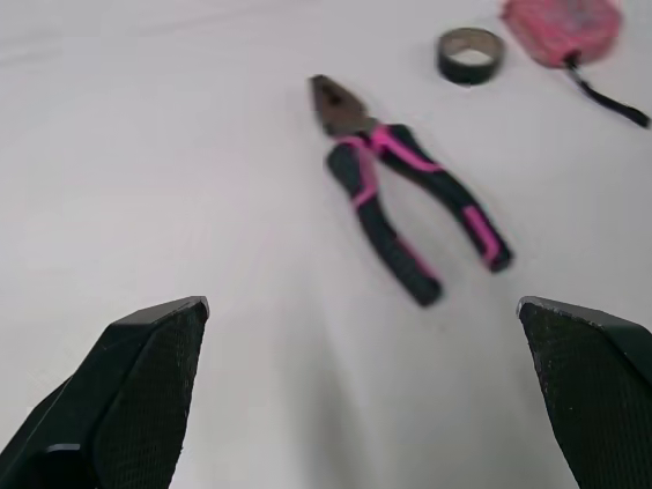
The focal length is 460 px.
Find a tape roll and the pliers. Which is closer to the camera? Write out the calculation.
Tape roll: pixel (462, 39), depth ≈ 29.0 cm
Pliers: pixel (362, 138), depth ≈ 23.3 cm
Depths: 23.3 < 29.0
Closer to the camera: pliers
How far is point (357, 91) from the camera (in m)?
0.27
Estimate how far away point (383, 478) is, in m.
0.16
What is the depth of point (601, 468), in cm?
7.2
